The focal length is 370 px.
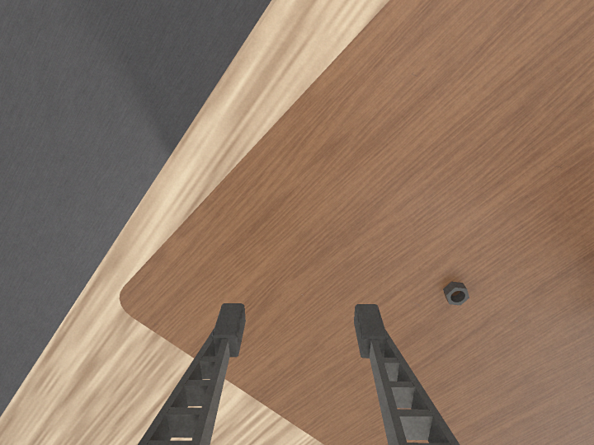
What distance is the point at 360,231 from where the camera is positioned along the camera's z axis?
0.722 ft

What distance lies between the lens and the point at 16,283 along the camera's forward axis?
4.473ft

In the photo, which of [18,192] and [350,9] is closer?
[350,9]

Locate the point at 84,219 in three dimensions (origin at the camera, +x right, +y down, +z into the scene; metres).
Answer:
(-0.714, -0.010, 1.245)

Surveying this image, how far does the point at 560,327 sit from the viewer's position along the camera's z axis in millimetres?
248

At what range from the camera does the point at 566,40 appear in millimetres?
175

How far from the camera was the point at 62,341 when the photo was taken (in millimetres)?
262

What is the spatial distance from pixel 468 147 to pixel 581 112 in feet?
0.186

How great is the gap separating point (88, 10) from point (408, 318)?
1.150m

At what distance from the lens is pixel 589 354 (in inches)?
10.14

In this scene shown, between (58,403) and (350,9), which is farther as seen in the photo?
(58,403)

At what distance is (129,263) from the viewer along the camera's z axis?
23.3 centimetres

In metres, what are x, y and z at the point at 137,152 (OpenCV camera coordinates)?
(-0.493, -0.215, 1.143)

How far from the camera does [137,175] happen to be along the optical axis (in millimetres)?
1176

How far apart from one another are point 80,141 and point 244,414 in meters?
1.118

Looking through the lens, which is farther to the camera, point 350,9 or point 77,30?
point 77,30

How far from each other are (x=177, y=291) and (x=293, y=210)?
9.5 centimetres
